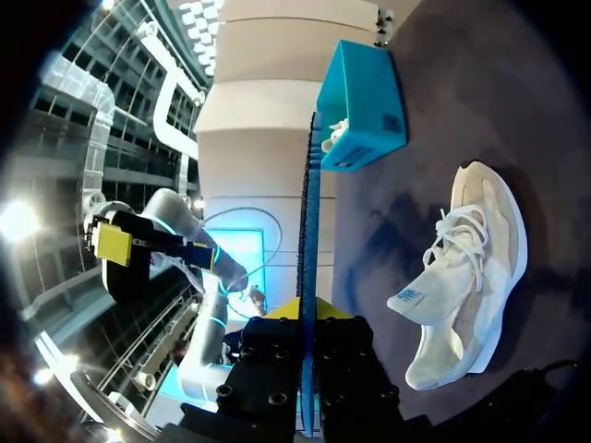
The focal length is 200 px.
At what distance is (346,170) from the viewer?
2.226 ft

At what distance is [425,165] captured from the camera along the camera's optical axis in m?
0.312

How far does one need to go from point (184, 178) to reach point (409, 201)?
7013 mm

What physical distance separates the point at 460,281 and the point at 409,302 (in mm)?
52

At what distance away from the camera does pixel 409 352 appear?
0.316m

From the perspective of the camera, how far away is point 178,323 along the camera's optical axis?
17.951 feet

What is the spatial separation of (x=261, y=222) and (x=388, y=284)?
1.710 metres

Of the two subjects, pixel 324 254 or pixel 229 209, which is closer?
pixel 229 209

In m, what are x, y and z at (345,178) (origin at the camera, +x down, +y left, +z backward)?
(-0.204, -0.156, -0.786)

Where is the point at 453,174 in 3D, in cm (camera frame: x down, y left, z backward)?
(-8.4, -23.3, -24.0)

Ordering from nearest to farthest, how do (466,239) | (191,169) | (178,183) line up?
(466,239), (178,183), (191,169)

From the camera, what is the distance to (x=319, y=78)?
170.9 centimetres

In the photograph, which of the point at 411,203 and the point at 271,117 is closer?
the point at 411,203

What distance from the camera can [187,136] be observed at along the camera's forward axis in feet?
17.422

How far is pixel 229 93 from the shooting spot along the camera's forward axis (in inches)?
60.24

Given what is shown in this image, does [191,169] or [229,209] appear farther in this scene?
[191,169]

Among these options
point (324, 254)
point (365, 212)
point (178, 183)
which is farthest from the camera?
point (178, 183)

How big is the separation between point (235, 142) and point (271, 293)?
5.393 ft

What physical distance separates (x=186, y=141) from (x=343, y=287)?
671.8cm

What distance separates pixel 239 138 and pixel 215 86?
2.818ft

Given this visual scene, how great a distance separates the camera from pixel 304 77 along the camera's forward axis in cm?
167.8

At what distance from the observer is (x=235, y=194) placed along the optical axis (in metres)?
1.865

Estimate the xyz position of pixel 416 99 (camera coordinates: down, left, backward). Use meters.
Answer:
(-0.269, -0.226, -0.296)
